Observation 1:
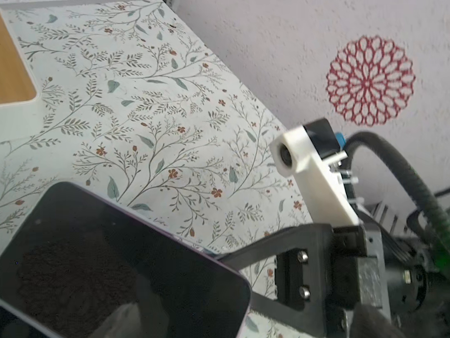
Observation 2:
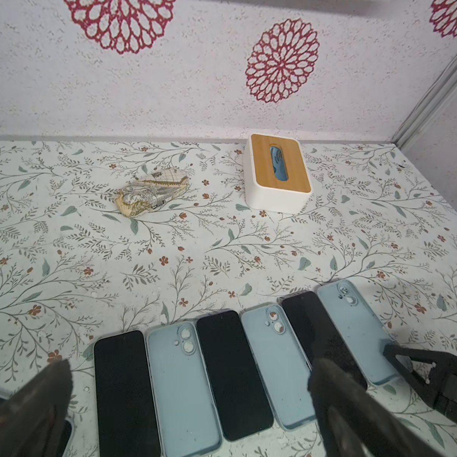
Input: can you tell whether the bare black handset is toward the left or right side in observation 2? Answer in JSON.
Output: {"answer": "right"}
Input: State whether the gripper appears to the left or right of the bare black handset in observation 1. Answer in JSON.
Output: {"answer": "right"}
